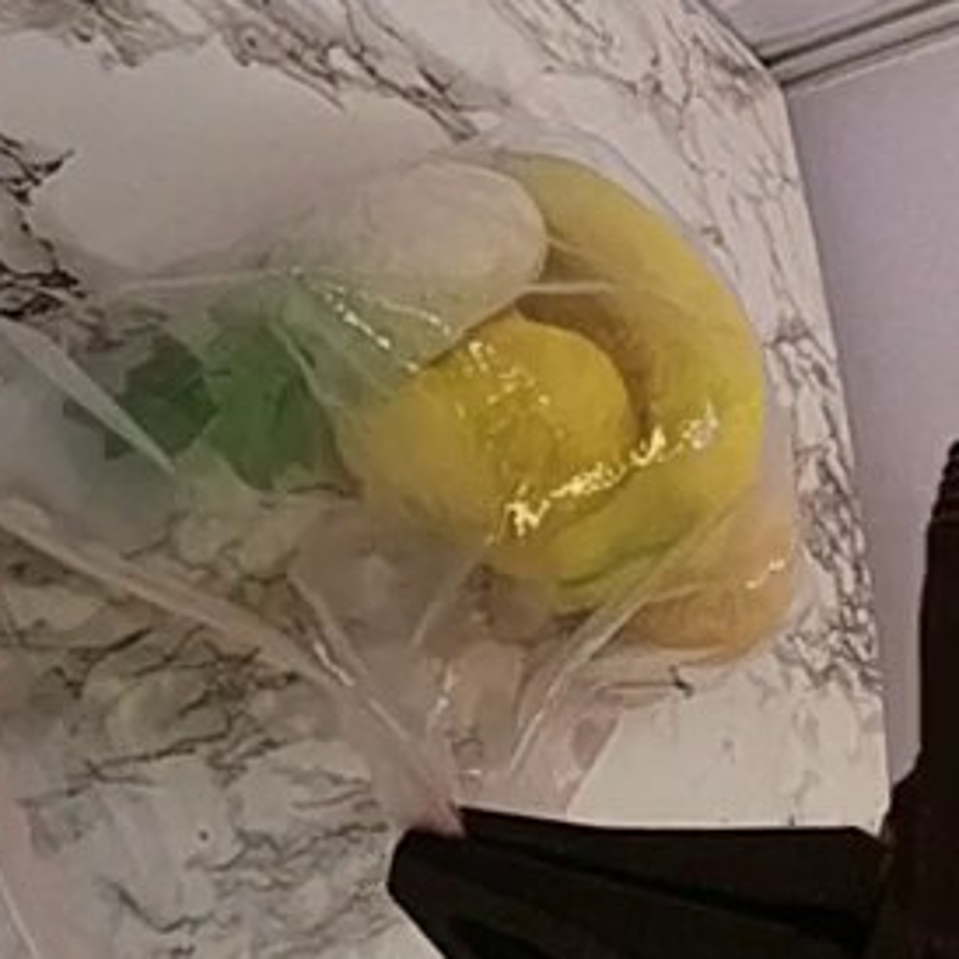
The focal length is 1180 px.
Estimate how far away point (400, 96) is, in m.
0.398
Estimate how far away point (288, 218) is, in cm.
34.1
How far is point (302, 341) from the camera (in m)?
0.291
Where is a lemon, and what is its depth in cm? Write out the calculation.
Pixel: (509, 435)
Edges: (444, 358), (552, 525)
Size in pixels = sqrt((552 - 444)^2 + (525 - 358)^2) = 199 px
True size ≈ 5.2 cm
Distance from the camera = focal length * true size / size in pixels = 1180 * 5.2 / 199 = 30.8 cm
